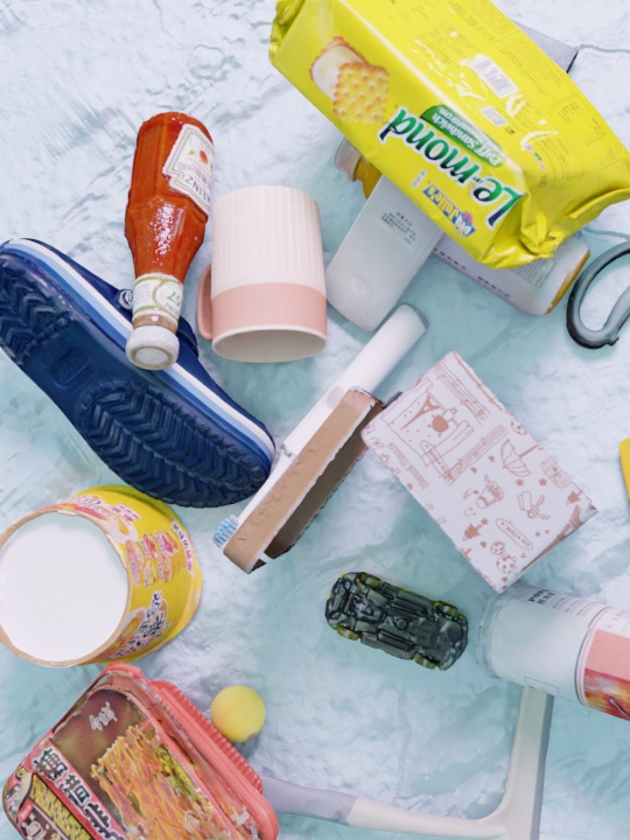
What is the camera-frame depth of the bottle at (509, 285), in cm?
75.5
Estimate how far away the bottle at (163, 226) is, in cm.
75.3
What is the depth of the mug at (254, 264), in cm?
77.5
